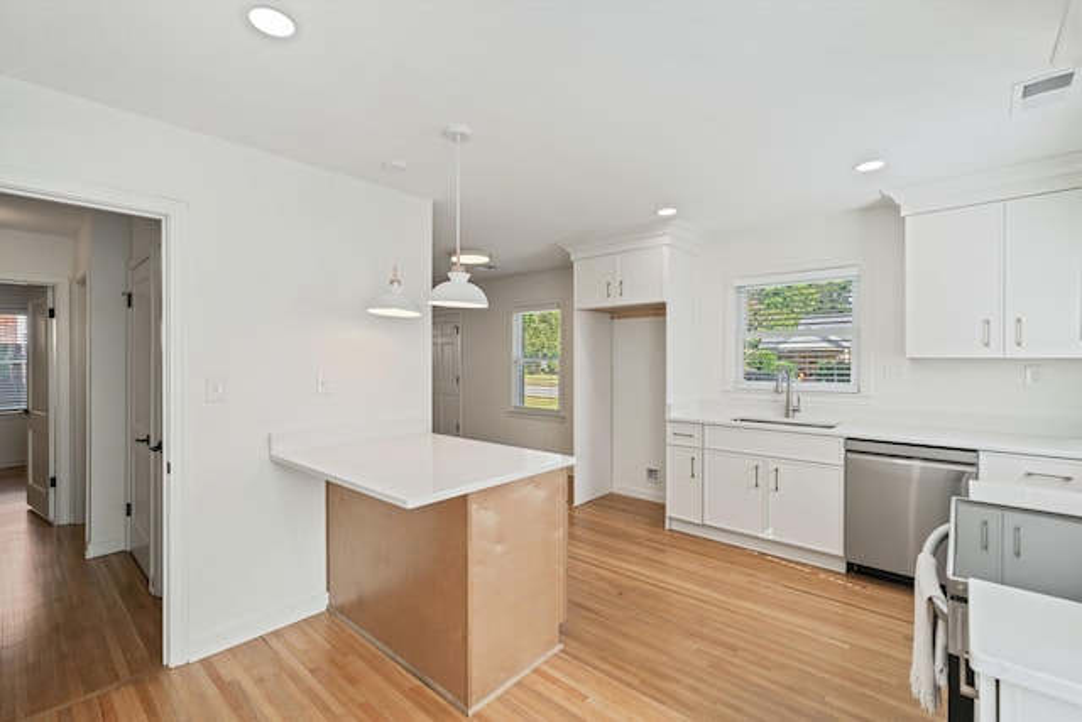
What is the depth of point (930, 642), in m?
1.126
